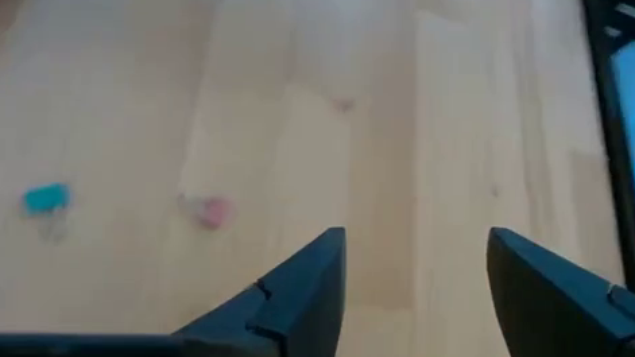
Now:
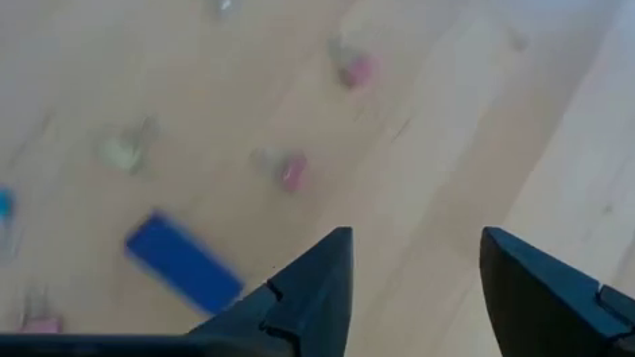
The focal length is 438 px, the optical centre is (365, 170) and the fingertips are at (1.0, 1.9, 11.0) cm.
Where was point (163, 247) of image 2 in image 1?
out of view
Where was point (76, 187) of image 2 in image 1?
out of view
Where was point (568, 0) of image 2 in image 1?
[367, 40]
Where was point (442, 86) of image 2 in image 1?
[297, 180]
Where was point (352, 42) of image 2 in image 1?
[197, 192]
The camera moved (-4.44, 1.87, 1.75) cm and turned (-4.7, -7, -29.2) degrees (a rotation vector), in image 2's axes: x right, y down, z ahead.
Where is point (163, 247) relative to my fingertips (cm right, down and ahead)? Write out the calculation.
In image 1: out of view, so can't triangulate
Depth by eye ~ 17.9 cm
Right of the camera = (x - centre x) * depth / focal length = (163 - 365) * 17.9 / 438 = -8.3 cm
Down from the camera = (y - centre y) * depth / focal length = (247 - 170) * 17.9 / 438 = 3.1 cm
Offset = (right, down, depth) - fingertips = (-8.3, 3.1, 17.9) - (1.0, 1.9, 11.0) = (-9.3, 1.2, 6.9) cm
Between the fingers? no
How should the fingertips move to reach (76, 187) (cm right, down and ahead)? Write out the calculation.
In image 1: out of view, so can't triangulate
Depth by eye ~ 17.0 cm
Right of the camera ~ -11.4 cm
Down from the camera ~ 0.7 cm
Offset = (right, down, depth) - fingertips = (-11.4, 0.7, 17.0) - (1.0, 1.9, 11.0) = (-12.4, -1.2, 6.0) cm
Between the fingers? no
